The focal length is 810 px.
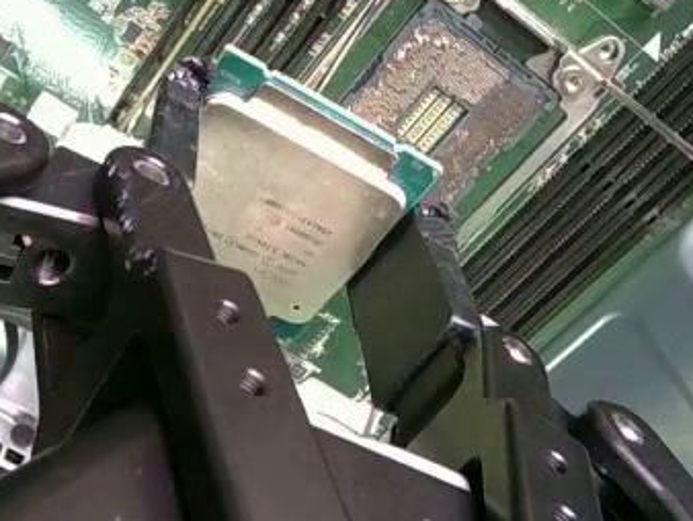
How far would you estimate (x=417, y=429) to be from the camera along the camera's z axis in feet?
0.407

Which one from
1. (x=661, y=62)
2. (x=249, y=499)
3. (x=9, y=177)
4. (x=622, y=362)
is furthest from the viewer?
(x=622, y=362)

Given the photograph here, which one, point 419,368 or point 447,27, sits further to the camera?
point 447,27

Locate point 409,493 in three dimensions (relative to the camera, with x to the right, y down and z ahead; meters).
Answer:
(0.006, 0.025, 0.090)

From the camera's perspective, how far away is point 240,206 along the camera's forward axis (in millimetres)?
150

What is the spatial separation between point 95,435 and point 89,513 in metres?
0.010

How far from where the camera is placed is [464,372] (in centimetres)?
12.4

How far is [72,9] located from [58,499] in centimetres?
19.5

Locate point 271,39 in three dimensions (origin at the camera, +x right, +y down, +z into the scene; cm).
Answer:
(-2.2, -6.4, 23.4)

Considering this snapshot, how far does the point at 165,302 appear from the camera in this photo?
8.4 centimetres

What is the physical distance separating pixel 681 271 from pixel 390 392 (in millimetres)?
170

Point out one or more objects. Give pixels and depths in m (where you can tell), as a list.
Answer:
- cpu [302, 204]: 0.150 m
- thin locking lever [691, 150]

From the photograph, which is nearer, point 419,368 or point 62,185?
point 62,185

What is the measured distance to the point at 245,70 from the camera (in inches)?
5.48

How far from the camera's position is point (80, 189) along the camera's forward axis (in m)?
0.109

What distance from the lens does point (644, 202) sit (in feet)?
0.897

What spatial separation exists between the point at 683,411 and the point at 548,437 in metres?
0.158

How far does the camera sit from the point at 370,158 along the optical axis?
150mm
